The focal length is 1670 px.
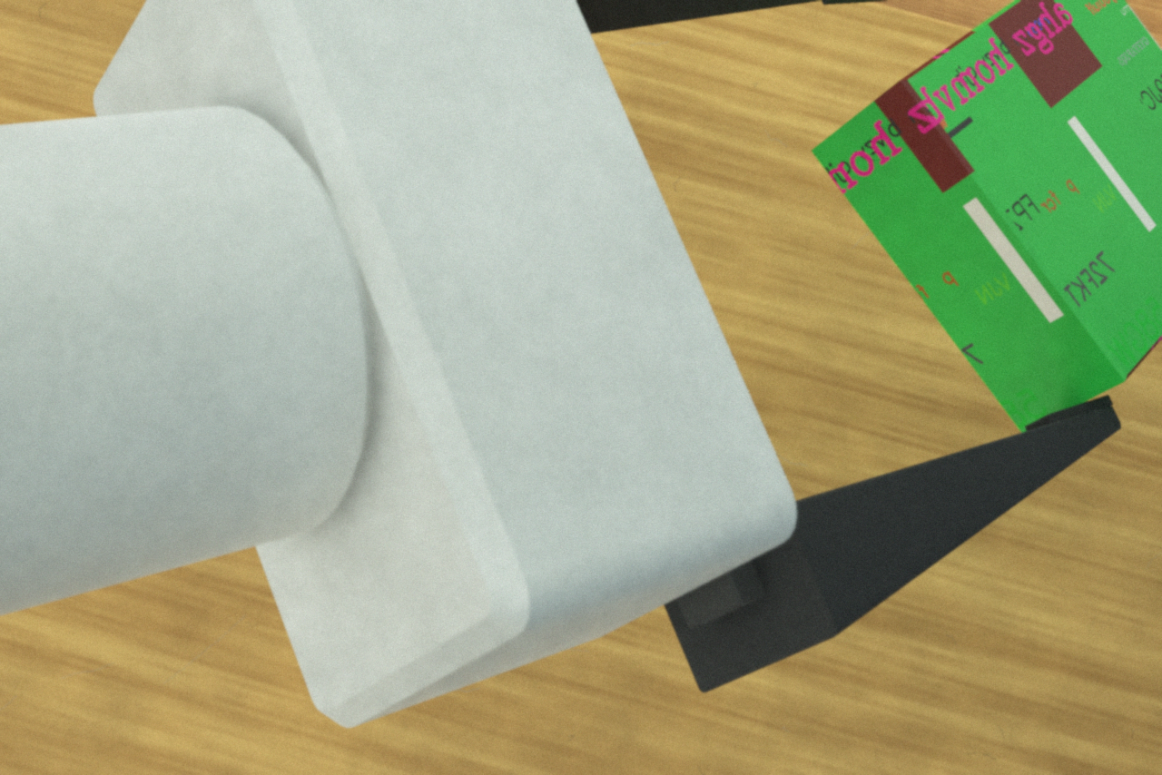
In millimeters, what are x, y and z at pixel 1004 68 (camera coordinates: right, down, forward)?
(83, -62, 327)

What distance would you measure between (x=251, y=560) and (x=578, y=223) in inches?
10.17

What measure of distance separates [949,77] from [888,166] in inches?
0.79

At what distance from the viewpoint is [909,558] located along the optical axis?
0.26 metres

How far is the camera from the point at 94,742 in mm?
451

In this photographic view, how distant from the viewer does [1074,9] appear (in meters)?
0.35

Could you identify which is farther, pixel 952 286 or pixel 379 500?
pixel 952 286

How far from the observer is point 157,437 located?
0.19 metres

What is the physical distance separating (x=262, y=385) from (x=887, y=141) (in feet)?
0.52

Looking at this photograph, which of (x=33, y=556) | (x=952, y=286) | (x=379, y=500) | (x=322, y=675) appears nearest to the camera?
(x=33, y=556)

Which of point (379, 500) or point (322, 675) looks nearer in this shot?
point (379, 500)

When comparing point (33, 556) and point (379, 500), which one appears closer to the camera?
point (33, 556)

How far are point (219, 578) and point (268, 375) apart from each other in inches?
10.76

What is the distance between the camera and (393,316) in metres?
0.21

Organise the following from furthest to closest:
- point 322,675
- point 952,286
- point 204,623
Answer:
point 204,623
point 952,286
point 322,675

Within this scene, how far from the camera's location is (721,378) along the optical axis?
0.23 meters

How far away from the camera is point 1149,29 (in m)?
1.40

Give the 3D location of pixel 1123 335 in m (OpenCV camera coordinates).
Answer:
(0.102, -0.010, 0.312)

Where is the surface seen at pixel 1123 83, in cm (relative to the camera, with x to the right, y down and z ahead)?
(11.3, -6.4, 34.8)

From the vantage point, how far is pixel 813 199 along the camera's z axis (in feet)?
1.56

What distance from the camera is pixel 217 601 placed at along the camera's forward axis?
18.01 inches

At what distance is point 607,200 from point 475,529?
5.5cm

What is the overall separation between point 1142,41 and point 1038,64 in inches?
1.57
